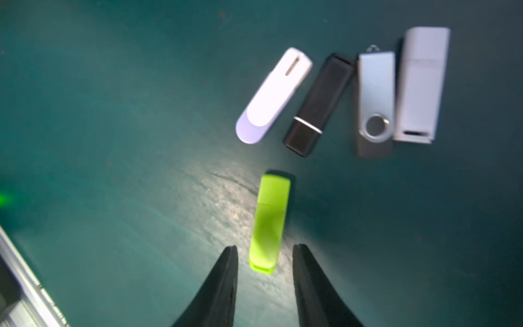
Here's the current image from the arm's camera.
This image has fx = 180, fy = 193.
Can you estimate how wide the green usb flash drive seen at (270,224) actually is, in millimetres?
about 19mm
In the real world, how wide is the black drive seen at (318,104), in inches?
about 0.7in
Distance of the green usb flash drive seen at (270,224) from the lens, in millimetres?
about 113mm
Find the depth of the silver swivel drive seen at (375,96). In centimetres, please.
about 10.2cm
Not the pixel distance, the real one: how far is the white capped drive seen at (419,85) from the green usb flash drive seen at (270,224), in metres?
about 0.111m
